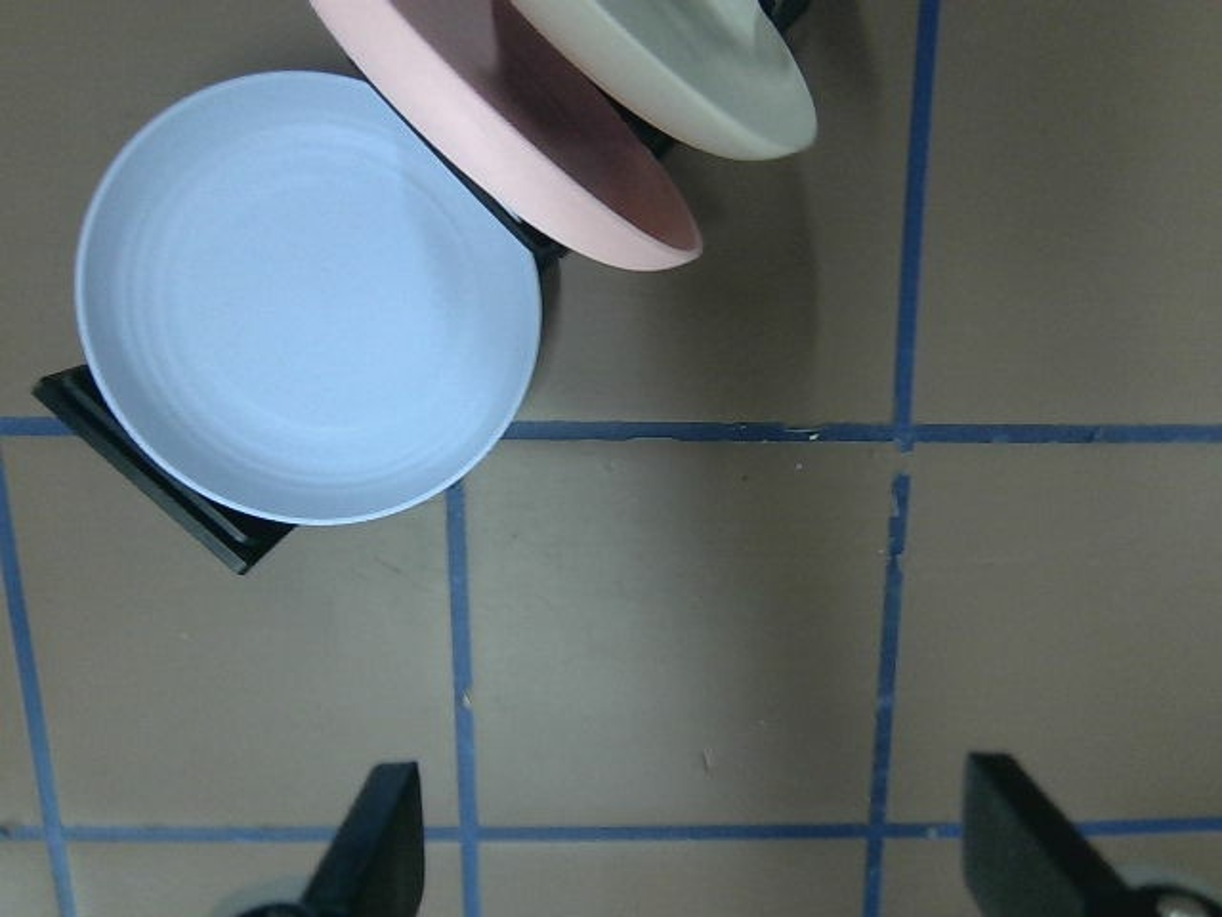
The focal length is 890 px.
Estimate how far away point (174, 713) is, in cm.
50.0
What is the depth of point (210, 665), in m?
0.494
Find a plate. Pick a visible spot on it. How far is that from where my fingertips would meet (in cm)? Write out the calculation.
Where the fingertips would meet: at (684, 779), depth ≈ 16.0 cm
Plate: at (308, 314), depth ≈ 43.3 cm
Forward = object depth − fingertip depth = 43.3 − 16.0 = 27.3 cm
Right of the fingertips ≈ -16.3 cm
Down from the fingertips ≈ -13.0 cm
Distance = √(forward² + right² + down²) = √(27.3² + (-16.3)² + (-13.0)²) = 34.4 cm
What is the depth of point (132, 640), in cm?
48.9
